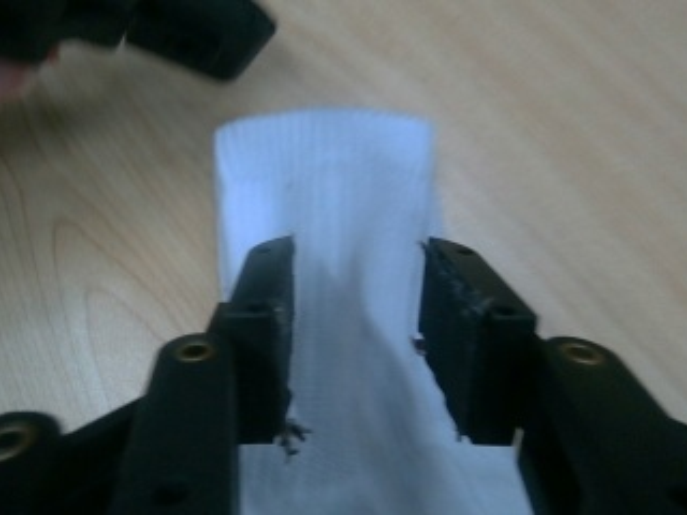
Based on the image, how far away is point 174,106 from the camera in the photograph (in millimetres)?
167

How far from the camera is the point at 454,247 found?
0.10 m

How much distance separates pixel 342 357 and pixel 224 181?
6.7 centimetres

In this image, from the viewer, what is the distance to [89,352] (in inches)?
5.28

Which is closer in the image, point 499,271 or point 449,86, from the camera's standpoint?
point 499,271

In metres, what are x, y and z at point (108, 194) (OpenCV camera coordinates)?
(-0.080, -0.022, 0.153)

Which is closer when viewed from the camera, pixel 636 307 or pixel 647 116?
pixel 636 307

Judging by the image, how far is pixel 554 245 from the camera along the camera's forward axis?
6.01 inches

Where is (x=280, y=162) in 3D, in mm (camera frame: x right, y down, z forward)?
(-20, -29, 143)

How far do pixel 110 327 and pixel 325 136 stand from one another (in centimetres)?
8.8

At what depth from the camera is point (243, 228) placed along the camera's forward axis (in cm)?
13.8

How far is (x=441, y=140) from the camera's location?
0.17 metres

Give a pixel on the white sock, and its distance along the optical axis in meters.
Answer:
(331, 170), 0.139 meters

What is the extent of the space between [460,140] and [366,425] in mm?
104

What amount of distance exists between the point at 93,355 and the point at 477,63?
6.62 inches

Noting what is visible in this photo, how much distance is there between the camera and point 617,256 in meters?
0.15

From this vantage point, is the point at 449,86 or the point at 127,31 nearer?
the point at 127,31

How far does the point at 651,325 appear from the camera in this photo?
0.14 meters
